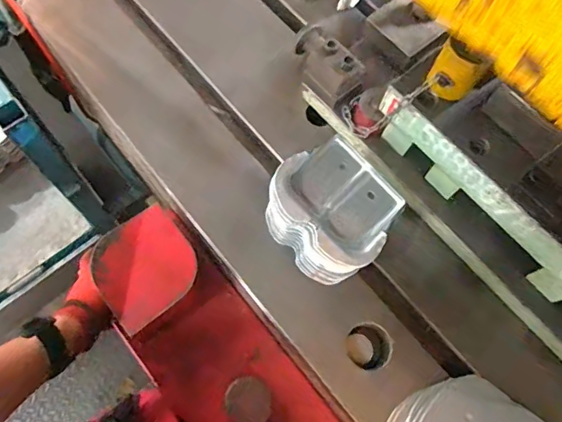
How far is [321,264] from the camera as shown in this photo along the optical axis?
0.495 m

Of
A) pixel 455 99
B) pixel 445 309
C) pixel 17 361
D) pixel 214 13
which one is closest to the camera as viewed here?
pixel 17 361

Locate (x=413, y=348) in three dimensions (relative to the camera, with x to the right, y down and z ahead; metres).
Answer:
(0.157, 0.164, 0.586)

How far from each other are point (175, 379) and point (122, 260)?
17.1cm

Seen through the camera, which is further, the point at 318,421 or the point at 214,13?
the point at 214,13

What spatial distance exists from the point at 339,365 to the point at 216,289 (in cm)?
18.4

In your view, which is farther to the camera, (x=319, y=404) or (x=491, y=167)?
(x=319, y=404)

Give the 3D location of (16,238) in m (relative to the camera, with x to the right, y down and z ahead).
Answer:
(-0.535, 0.054, 0.956)

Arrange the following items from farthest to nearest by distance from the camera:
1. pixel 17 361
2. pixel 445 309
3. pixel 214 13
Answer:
pixel 214 13 → pixel 445 309 → pixel 17 361

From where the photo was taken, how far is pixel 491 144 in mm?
502

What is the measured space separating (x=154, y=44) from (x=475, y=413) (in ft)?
2.038

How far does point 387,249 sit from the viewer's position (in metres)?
0.609

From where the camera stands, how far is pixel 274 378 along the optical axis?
620 mm

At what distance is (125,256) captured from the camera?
1.882ft

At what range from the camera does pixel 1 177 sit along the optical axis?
1006 millimetres

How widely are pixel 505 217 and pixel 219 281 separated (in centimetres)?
35.5

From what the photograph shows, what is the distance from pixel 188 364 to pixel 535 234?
0.435m

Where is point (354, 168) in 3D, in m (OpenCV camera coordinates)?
(0.075, -0.044, 0.499)

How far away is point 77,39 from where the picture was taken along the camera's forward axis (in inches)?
27.68

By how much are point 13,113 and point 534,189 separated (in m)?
0.643

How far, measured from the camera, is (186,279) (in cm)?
57.8

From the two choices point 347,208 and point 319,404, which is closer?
point 347,208

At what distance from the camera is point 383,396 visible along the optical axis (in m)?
0.577
